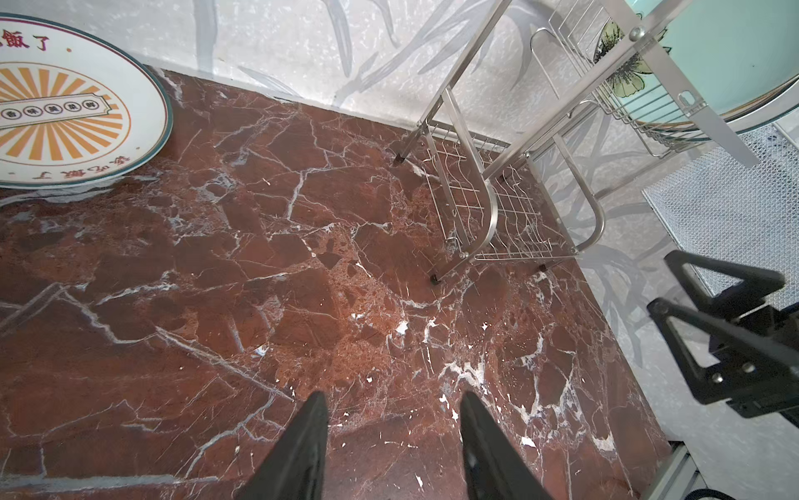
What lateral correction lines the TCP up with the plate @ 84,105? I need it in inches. left 13.2 in
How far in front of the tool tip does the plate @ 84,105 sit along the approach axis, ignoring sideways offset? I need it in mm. 270 mm
